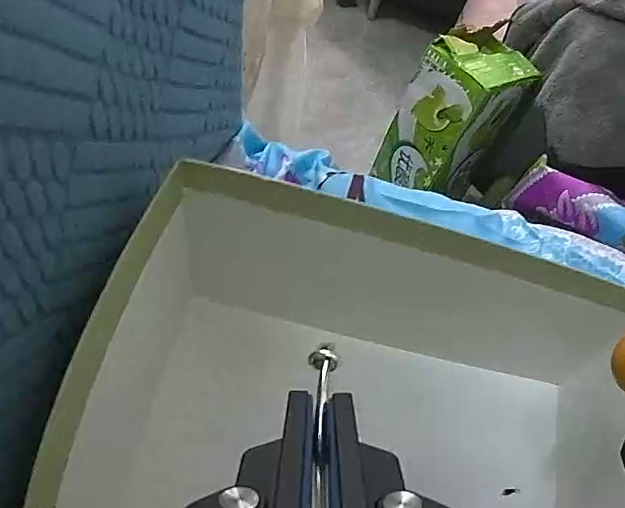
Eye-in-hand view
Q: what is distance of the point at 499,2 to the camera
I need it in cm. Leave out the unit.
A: 84.8
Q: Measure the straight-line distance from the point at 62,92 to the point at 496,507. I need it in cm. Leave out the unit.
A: 27.4
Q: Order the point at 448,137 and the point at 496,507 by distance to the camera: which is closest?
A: point at 496,507
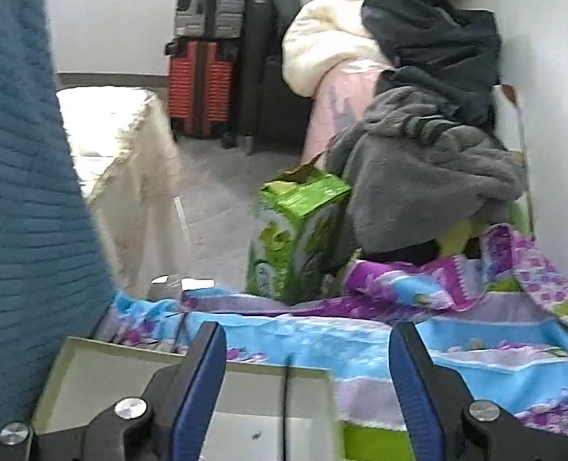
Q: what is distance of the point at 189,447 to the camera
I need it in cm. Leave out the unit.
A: 7.7
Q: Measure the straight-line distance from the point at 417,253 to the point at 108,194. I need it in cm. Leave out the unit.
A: 56.2
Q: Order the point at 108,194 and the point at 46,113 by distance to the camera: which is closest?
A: point at 46,113
